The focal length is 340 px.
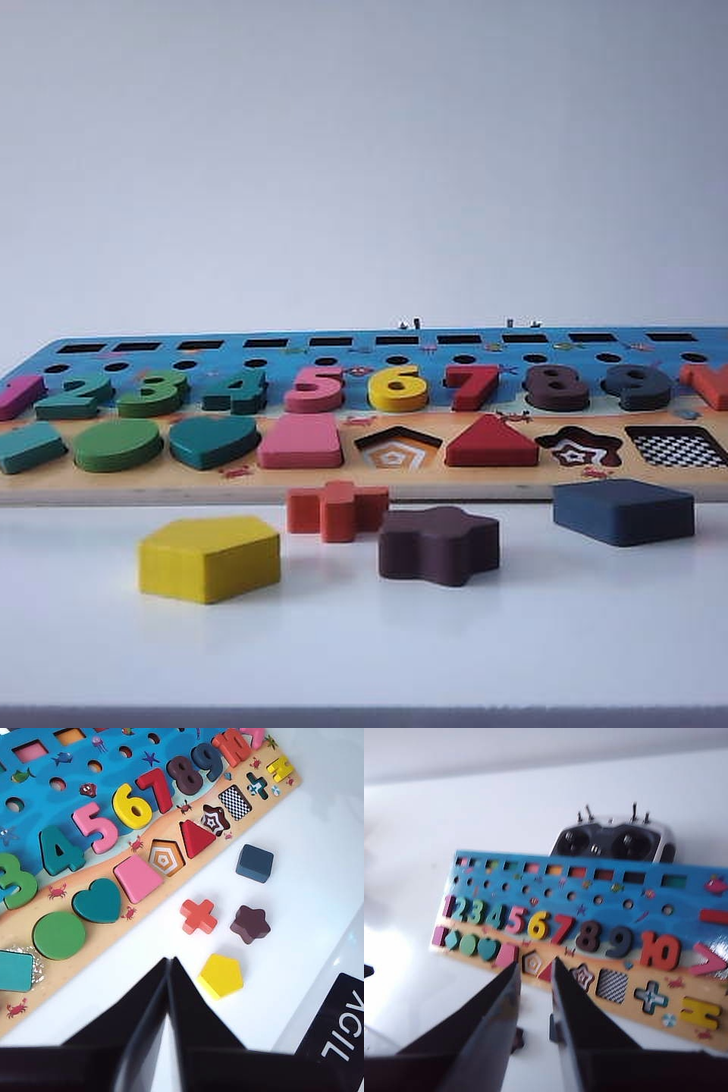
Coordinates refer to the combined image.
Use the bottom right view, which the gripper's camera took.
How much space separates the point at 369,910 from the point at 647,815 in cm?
56.2

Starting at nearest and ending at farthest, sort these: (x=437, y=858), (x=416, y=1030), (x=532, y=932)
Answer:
(x=532, y=932) < (x=416, y=1030) < (x=437, y=858)

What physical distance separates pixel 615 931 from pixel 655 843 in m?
0.123

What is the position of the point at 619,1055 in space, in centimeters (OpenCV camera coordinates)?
(1.0, 2.0, 4.9)

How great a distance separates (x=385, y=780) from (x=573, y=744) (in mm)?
635

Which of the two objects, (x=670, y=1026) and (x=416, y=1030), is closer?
(x=670, y=1026)

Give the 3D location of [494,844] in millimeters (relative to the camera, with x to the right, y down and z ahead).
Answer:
(-97, -123, 647)

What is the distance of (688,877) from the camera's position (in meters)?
0.360

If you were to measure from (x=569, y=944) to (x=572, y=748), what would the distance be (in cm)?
44.7

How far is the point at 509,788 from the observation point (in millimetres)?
730

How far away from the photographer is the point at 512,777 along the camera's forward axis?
0.747m

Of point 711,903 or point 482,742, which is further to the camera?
point 482,742

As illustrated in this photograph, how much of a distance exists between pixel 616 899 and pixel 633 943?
0.056m

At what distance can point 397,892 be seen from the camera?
0.692 m

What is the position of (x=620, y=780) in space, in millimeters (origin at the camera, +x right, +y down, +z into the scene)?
(130, -226, 595)

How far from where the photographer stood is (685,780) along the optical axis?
0.531m

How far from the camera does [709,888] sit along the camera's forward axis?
0.345m

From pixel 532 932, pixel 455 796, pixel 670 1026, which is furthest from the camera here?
pixel 455 796

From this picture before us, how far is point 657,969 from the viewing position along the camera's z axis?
0.357 metres

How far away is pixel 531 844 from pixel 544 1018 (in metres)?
0.309

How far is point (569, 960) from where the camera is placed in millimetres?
414

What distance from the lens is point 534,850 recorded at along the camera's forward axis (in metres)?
0.588

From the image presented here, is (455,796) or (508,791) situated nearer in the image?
(508,791)
